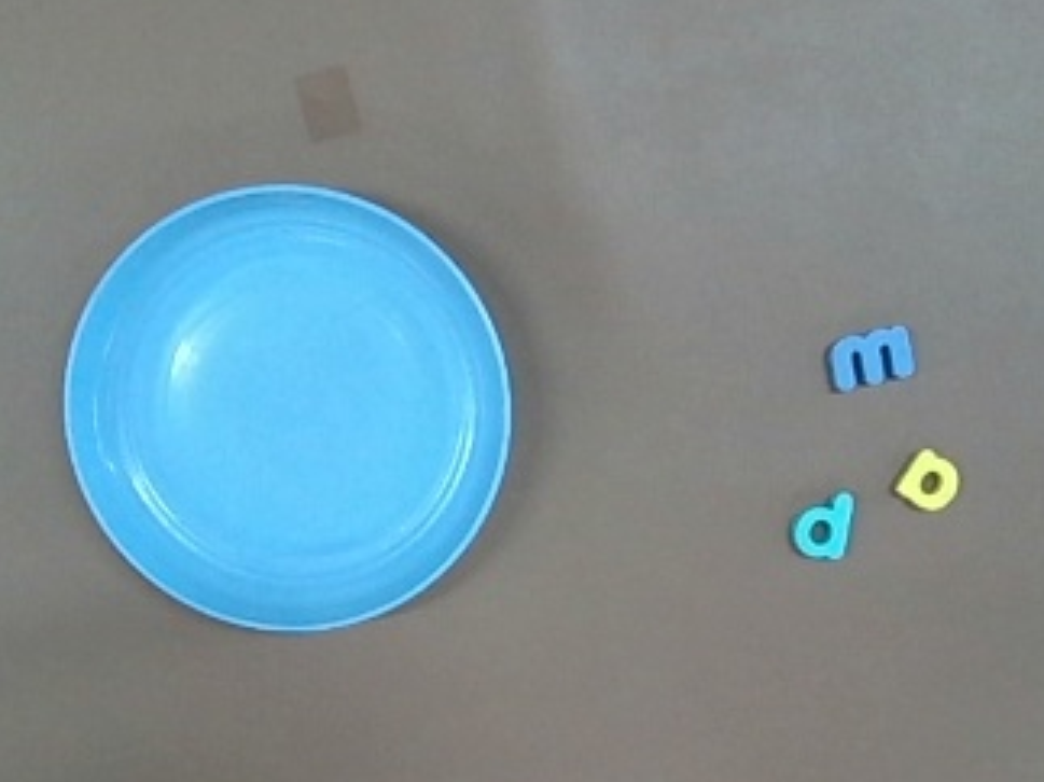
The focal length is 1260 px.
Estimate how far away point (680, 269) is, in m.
0.570
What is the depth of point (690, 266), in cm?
57.0
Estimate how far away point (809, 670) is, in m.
0.600
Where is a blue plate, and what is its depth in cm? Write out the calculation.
Pixel: (286, 369)
Endpoints: (128, 249), (446, 567)
Size in the image = √((446 − 128)² + (567 − 249)²) = 450 px
Physical size ≈ 19.7 cm
Distance = focal length × physical size / size in the image = 1260 × 19.7 / 450 = 55.2 cm
